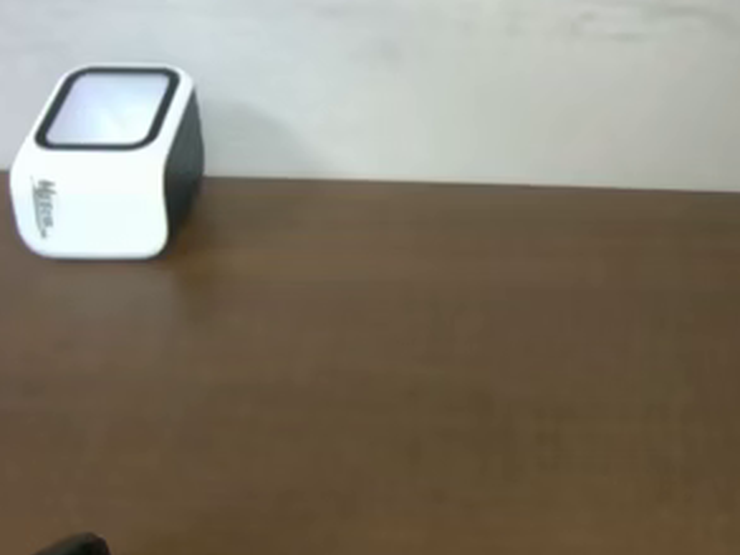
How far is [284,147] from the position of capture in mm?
640

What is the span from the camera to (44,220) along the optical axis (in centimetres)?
53.4

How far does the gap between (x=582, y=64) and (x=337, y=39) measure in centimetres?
17.4

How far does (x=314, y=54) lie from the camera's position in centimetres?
60.0

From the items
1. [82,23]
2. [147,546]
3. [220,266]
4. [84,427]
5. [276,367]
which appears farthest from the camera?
[82,23]

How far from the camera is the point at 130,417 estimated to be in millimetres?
403

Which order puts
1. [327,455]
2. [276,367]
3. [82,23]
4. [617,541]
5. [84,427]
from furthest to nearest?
[82,23]
[276,367]
[84,427]
[327,455]
[617,541]

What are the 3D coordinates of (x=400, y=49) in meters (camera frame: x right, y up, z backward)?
(0.023, 0.162, -0.587)

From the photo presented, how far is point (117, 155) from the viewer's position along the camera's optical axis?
0.52m

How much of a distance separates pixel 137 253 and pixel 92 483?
0.662ft

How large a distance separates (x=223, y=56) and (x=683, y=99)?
1.088 ft

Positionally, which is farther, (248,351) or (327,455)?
(248,351)

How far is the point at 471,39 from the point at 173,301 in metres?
0.27

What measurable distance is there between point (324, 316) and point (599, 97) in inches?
10.48

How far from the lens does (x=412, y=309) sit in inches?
18.51

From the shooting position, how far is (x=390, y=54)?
590 mm

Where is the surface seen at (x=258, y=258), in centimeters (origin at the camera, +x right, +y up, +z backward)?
(-6.6, 1.2, -53.4)

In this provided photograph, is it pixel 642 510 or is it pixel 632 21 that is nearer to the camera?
pixel 642 510

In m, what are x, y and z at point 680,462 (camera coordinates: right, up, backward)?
(0.136, -0.082, -0.343)

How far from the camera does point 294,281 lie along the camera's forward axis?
50.8 centimetres

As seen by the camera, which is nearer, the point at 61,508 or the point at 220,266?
the point at 61,508

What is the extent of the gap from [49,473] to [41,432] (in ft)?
0.10

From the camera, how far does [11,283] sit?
20.65 inches
